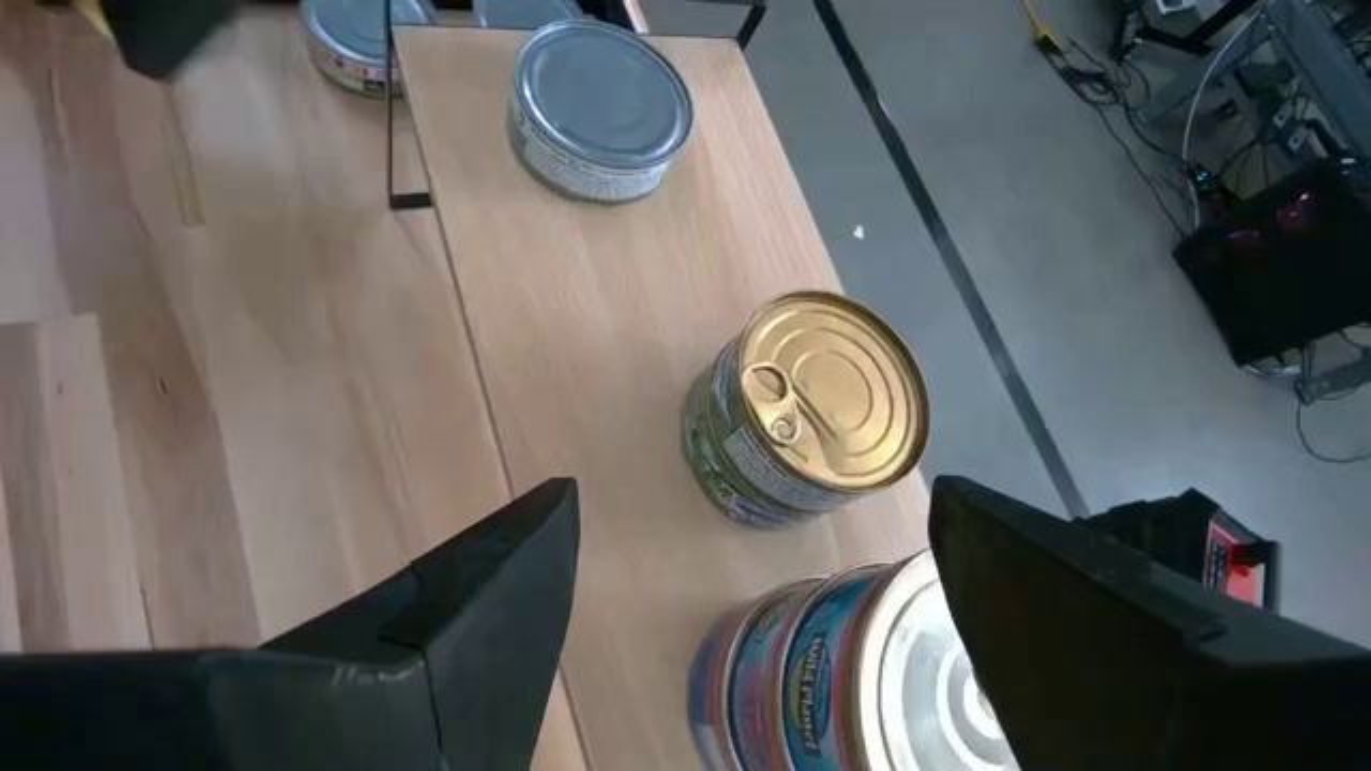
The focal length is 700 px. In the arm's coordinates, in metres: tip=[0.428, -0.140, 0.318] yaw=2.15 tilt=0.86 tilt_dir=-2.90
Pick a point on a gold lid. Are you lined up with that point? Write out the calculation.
Gold lid: at (836, 395)
Spot straight below the gripper: (509, 650)
Gap right in the image: about 0.089 m
Gap up in the image: about 0.081 m
Image right, in the arm's axes = (cos(yaw), sin(yaw)) = (cos(2.15), sin(2.15)) = (-0.547, 0.837)
Image up, in the arm's axes = (-sin(yaw), cos(yaw)) = (-0.837, -0.547)
Move = gap right * image right + gap up * image up = 0.089 * (-0.547, 0.837) + 0.081 * (-0.837, -0.547) = (-0.116, 0.030) m
Goal = tip + move = (0.428, -0.140) + (-0.116, 0.030) = (0.312, -0.110) m
Distance to move = sqrt((-0.116)^2 + 0.030^2) = 0.120 m
Lined up (within 0.02 m)? 0.120 >= 0.02, so no
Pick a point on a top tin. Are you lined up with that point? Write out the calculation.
Top tin: at (603, 95)
Spot straight below the gripper: (509, 650)
Gap right in the image: about -0.007 m (measured parallel to the ground, though from here the point appears right of the landing spot)
Gap up in the image: about 0.228 m
Image right, in the arm's axes = (cos(yaw), sin(yaw)) = (cos(2.15), sin(2.15)) = (-0.547, 0.837)
Image up, in the arm's axes = (-sin(yaw), cos(yaw)) = (-0.837, -0.547)
Move = gap right * image right + gap up * image up = -0.007 * (-0.547, 0.837) + 0.228 * (-0.837, -0.547) = (-0.187, -0.131) m
Goal = tip + move = (0.428, -0.140) + (-0.187, -0.131) = (0.241, -0.271) m
Distance to move = sqrt((-0.187)^2 + (-0.131)^2) = 0.228 m
Lined up (within 0.02 m)? 0.228 >= 0.02, so no
